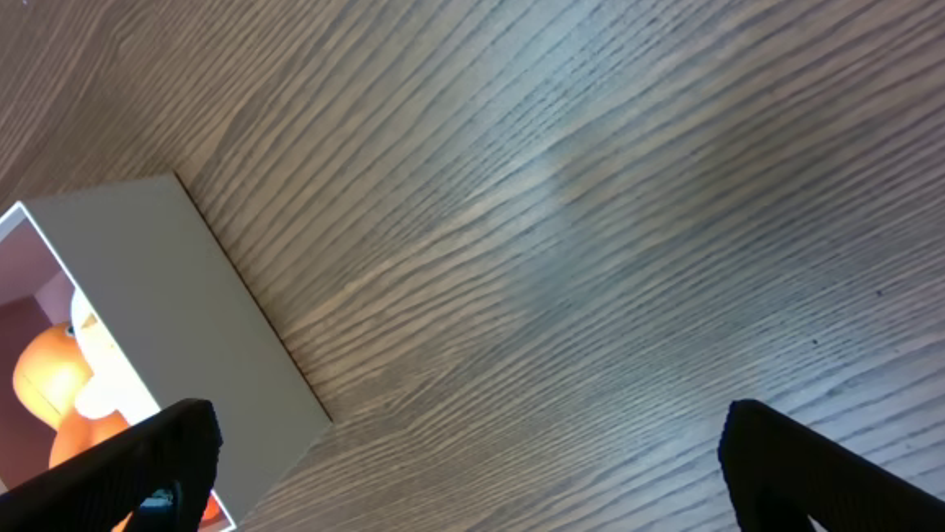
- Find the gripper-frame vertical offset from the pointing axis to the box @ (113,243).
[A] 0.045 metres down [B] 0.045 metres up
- A
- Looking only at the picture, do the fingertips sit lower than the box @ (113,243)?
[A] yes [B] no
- A
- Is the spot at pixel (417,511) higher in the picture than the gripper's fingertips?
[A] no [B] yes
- A
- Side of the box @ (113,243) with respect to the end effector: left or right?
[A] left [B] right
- A
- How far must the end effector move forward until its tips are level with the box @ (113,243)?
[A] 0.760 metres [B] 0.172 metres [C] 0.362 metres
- B
